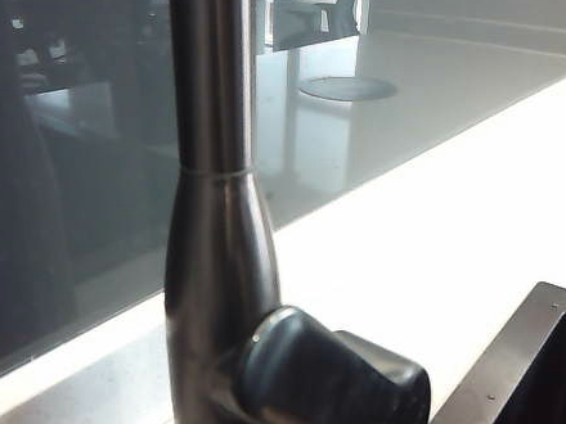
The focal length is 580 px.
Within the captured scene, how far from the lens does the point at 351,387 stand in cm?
16.3

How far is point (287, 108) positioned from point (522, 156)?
42.0 cm

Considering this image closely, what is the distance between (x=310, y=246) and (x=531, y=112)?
1.381ft

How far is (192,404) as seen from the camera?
203 mm

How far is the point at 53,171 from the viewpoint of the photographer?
0.231m

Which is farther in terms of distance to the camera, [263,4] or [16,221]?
[263,4]

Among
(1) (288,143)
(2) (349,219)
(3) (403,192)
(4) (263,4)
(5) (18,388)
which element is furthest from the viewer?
(3) (403,192)

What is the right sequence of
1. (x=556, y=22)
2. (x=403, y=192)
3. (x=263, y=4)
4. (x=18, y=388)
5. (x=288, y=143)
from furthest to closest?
(x=556, y=22)
(x=403, y=192)
(x=288, y=143)
(x=263, y=4)
(x=18, y=388)

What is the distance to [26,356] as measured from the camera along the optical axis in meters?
0.240

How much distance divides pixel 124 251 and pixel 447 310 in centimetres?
20.6

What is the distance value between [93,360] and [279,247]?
139 mm

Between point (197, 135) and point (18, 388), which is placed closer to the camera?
point (197, 135)

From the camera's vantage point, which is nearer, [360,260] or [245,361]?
[245,361]

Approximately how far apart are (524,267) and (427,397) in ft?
0.893

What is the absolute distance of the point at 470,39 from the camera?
0.517 metres

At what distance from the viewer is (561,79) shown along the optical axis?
2.544 feet

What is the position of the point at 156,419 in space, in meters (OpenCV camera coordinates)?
(-0.059, 0.097, 0.274)

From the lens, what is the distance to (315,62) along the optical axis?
35.3 cm

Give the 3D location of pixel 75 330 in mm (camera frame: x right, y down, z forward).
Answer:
(-89, 51, 256)

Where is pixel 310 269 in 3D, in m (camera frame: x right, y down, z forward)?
(0.018, 0.037, 0.379)

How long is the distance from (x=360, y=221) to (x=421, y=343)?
0.109 metres

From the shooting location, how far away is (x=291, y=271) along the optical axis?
363mm

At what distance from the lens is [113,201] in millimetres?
259
